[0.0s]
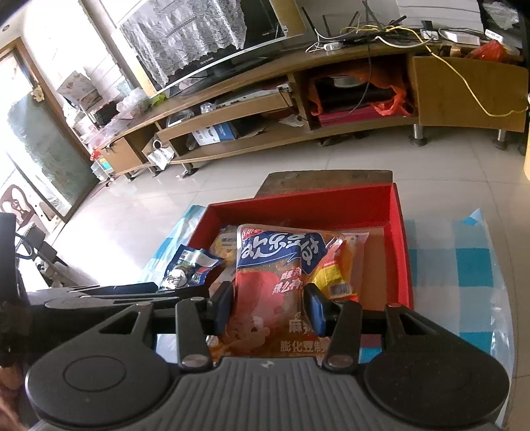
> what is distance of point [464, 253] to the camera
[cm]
24.0
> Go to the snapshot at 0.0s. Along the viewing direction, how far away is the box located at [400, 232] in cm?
23.9
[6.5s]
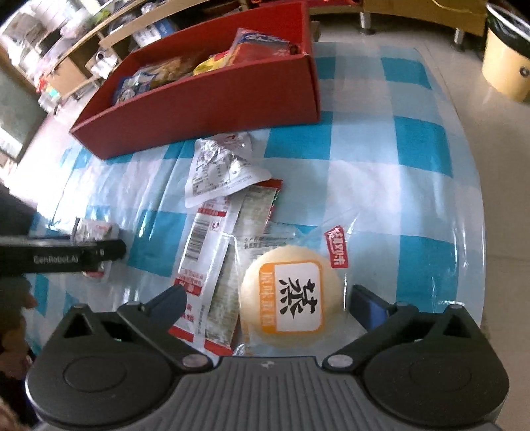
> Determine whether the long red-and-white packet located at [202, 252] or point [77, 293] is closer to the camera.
long red-and-white packet located at [202, 252]
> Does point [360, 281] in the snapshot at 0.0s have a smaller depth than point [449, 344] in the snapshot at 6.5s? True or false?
False
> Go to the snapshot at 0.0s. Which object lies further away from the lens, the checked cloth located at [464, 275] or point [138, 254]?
point [138, 254]
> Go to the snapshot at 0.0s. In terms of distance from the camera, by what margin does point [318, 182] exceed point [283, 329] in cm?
35.3
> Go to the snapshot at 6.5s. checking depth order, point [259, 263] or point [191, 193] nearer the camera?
point [259, 263]
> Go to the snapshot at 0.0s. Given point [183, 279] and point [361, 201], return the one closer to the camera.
point [183, 279]
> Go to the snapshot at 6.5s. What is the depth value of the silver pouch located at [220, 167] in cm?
18.9
